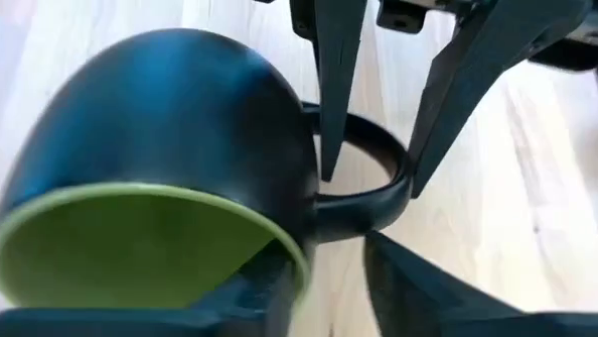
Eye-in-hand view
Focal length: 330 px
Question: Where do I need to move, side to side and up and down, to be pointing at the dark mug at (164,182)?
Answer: Left by 1.5 inches, up by 1.3 inches

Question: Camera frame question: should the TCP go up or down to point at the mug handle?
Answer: Up

